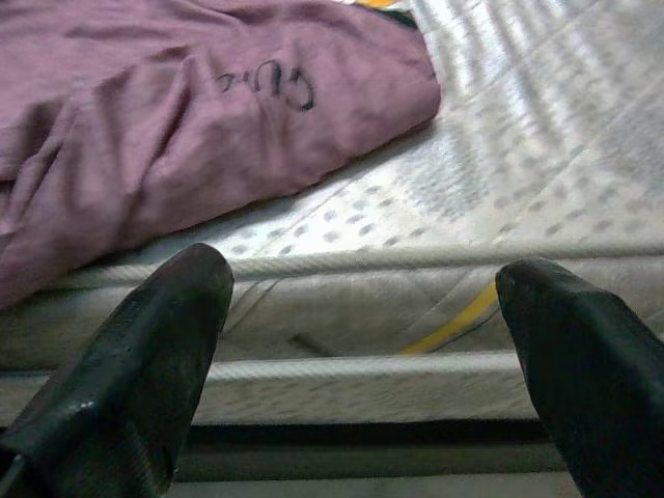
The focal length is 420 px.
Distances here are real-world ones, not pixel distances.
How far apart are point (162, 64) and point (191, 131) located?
6.1cm

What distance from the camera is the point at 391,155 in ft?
0.980

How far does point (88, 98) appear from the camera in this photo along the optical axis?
0.229m

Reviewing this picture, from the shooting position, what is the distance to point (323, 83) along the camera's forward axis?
26.6 centimetres

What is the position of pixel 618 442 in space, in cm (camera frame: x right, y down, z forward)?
(4.2, 2.9, 6.2)

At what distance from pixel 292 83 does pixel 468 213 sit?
0.135 meters

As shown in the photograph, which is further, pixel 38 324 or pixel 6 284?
pixel 38 324

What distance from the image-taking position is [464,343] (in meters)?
0.252

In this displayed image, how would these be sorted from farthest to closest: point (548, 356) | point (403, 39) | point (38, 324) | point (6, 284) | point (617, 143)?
point (403, 39), point (617, 143), point (38, 324), point (6, 284), point (548, 356)

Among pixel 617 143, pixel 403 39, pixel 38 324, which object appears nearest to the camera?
pixel 38 324

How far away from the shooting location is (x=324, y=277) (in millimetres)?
244

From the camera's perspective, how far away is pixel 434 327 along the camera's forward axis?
0.247 metres

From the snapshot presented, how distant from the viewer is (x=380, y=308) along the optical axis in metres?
0.244

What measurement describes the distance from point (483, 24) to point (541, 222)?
0.261 m

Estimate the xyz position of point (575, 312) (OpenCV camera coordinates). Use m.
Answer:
(0.041, 0.011, 0.072)

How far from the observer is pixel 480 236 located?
0.249m

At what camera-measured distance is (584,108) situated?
1.033 ft

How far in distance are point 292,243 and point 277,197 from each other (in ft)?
0.112

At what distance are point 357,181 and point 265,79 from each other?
0.087 metres

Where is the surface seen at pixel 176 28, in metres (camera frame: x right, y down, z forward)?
(-0.154, -0.214, 0.414)

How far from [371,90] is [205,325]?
0.230 meters

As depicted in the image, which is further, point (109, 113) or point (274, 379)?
point (274, 379)

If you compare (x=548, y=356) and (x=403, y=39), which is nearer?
(x=548, y=356)
